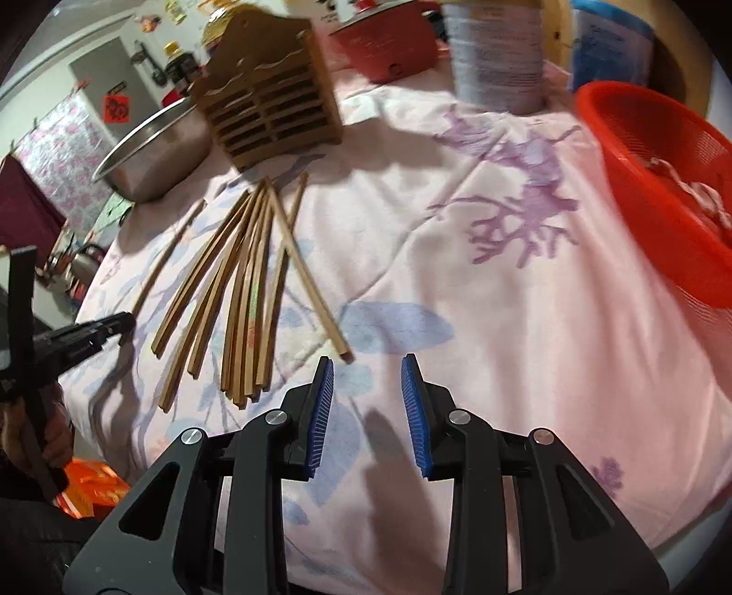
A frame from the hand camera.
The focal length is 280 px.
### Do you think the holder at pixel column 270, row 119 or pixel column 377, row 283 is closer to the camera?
Pixel column 377, row 283, it seems.

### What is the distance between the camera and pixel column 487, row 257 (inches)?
Roughly 6.5 in from the viewpoint.

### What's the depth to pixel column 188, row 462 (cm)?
5.0 cm or so.

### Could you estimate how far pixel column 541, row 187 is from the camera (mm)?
The camera is 179 mm from pixel column 541, row 187.

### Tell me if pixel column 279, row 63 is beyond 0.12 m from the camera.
Yes.

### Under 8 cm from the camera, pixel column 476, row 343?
No.

